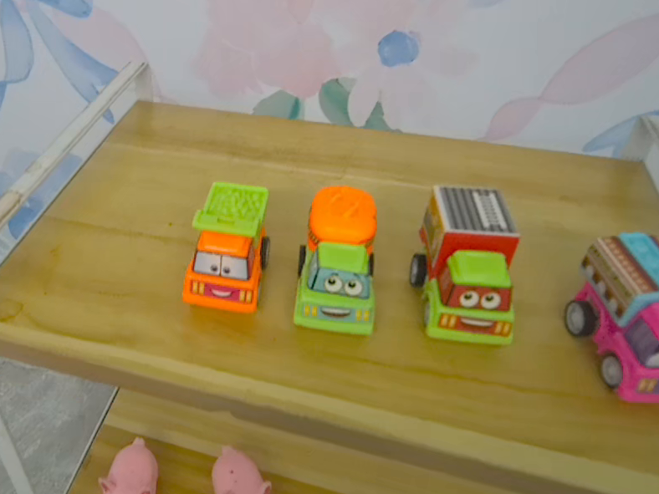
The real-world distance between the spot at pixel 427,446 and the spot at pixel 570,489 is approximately 4.2 cm.
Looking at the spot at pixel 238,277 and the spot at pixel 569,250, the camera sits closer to the spot at pixel 238,277.
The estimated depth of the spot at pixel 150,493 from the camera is 31.5 cm.
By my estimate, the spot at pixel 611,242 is 23.0 cm from the camera.
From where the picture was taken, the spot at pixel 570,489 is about 19.3 cm away.
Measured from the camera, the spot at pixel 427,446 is 19.4 cm away.
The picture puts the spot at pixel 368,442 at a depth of 19.6 cm.
